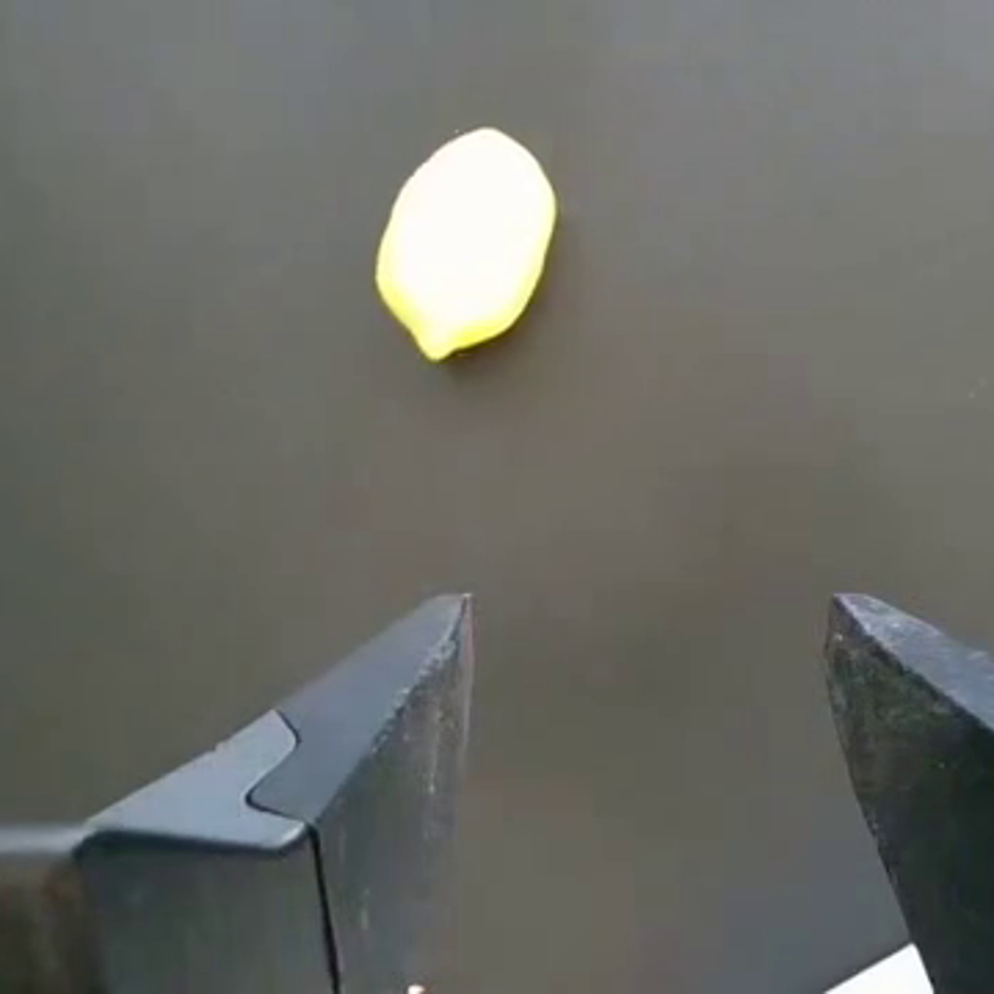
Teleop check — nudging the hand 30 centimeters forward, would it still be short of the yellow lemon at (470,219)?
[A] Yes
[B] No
B
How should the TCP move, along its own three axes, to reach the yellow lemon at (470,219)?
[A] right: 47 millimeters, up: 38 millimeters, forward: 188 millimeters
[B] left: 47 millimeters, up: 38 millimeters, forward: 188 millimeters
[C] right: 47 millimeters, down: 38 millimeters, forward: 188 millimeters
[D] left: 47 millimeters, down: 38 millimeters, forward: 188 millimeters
B
